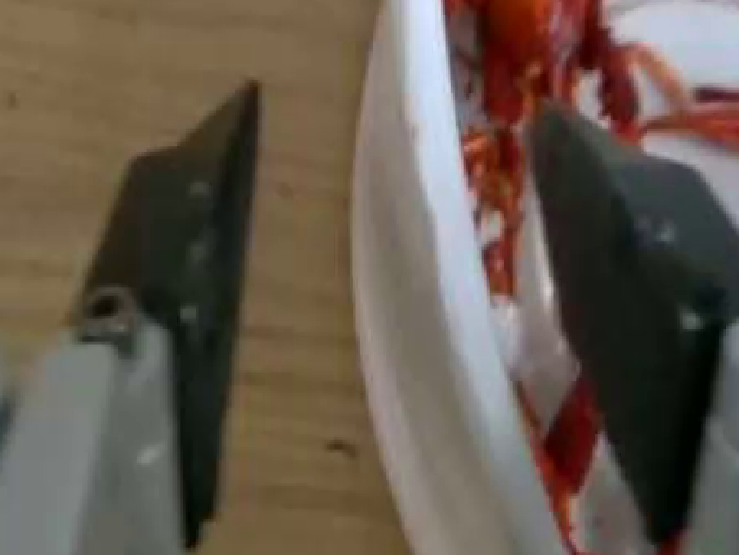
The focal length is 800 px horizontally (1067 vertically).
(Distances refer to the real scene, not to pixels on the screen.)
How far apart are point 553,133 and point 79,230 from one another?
0.308 ft

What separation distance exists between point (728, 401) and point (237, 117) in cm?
6.8

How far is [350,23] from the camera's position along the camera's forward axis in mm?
191

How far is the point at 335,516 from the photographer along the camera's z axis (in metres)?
0.163

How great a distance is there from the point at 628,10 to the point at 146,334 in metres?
0.162

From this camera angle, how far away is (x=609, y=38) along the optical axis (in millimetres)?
195

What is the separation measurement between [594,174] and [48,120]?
0.110 metres

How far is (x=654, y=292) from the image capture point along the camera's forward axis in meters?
0.094

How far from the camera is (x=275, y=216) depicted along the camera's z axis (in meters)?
0.173

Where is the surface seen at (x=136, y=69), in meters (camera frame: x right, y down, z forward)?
(-0.051, -0.034, 0.169)

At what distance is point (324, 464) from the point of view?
0.165 meters

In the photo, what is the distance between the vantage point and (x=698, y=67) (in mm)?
206

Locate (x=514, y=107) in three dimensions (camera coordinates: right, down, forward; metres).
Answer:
(0.033, -0.029, 0.180)

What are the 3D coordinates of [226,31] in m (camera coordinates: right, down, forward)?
(-0.033, -0.043, 0.179)

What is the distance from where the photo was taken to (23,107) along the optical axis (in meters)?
0.158

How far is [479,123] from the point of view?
0.597 ft
